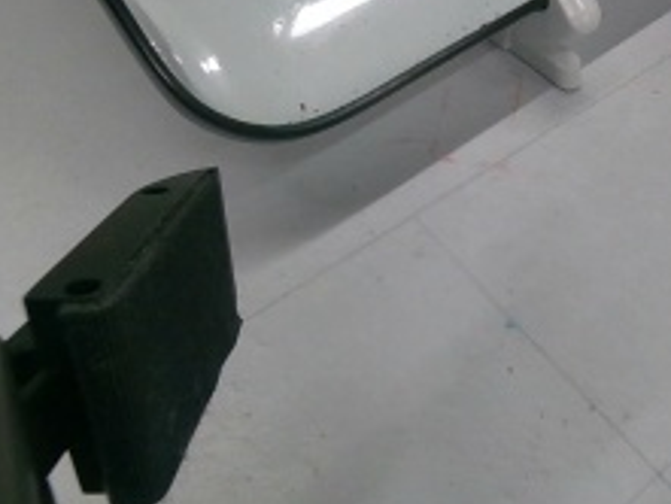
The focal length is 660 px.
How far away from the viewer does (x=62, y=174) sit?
0.208 meters

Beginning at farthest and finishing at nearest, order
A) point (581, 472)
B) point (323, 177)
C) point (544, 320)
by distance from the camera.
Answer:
point (323, 177) > point (544, 320) > point (581, 472)

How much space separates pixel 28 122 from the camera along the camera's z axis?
22.1cm

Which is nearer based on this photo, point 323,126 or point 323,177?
point 323,126

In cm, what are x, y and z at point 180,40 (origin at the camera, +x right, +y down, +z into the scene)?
(-3.4, -4.8, 15.9)

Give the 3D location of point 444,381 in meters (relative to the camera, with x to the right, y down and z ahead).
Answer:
(0.027, 0.032, 0.159)

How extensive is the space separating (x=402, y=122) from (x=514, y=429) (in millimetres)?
102

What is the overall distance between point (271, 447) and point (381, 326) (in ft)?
0.130

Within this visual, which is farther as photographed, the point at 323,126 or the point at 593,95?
the point at 593,95

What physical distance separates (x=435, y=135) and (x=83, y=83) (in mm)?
115

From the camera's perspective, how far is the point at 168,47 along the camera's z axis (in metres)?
0.158

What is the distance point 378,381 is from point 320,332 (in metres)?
0.020

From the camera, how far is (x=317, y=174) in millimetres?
198

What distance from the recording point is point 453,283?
0.173 meters

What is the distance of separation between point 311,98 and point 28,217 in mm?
90

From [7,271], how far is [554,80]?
0.170m

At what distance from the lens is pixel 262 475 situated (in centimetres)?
15.1

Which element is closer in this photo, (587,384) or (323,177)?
(587,384)

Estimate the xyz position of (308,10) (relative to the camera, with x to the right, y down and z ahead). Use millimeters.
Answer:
(-6, -60, 168)

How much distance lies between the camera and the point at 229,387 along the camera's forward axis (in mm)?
164

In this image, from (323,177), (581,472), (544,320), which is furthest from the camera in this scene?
(323,177)

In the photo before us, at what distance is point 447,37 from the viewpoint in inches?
7.05

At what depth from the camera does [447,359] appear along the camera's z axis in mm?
161
